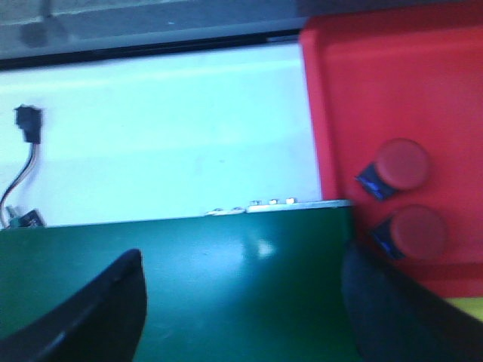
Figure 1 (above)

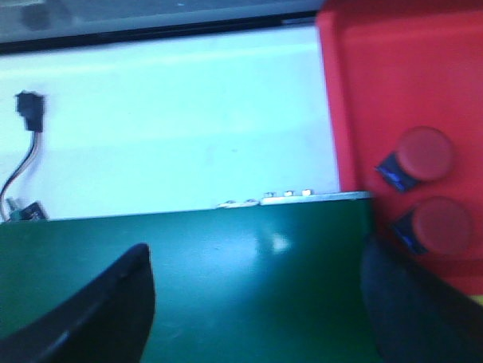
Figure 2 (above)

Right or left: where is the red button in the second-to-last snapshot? right
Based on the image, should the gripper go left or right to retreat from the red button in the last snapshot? left
